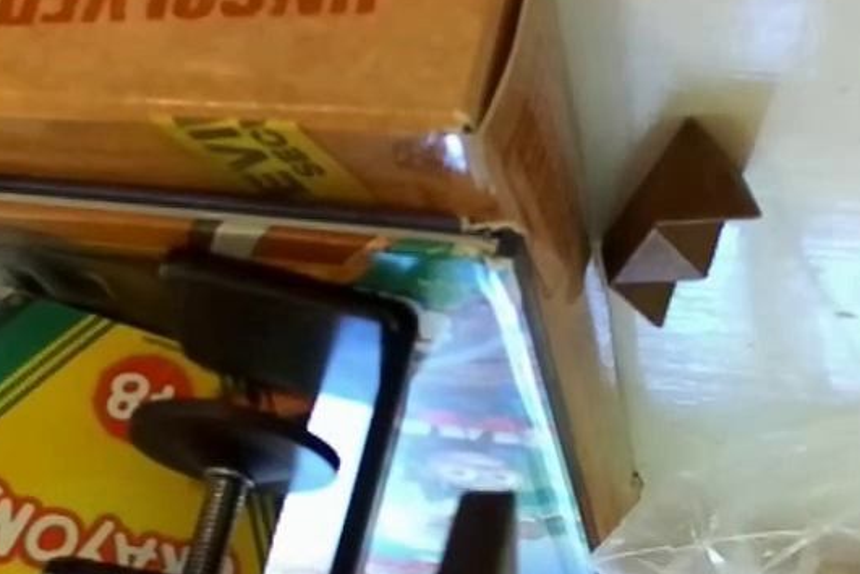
(1) Is the dark brown stone neither left of the centre nor in the exact middle of the photo?
Solution: yes
(2) After turning this image a quarter turn clockwise, is the black clamp above or below the dark brown stone?
Solution: above
